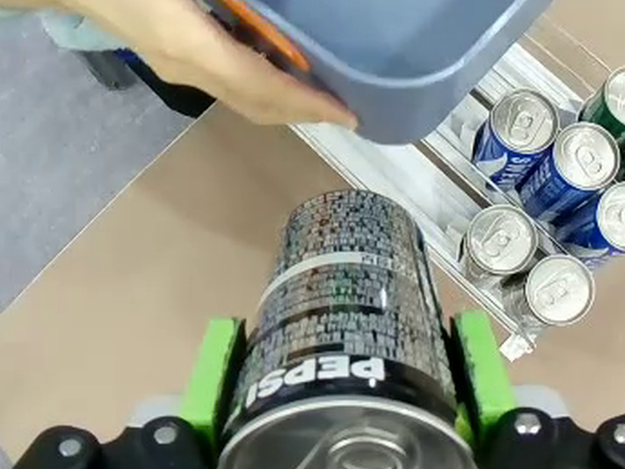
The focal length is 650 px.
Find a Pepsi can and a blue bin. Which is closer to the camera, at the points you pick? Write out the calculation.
Pepsi can: pixel (519, 131), depth: about 47.2 cm
Blue bin: pixel (390, 2), depth: about 38.3 cm
Comparison: 38.3 < 47.2
Closer: blue bin
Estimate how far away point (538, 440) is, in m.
0.10
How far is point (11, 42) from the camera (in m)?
1.70
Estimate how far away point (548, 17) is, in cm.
64.4
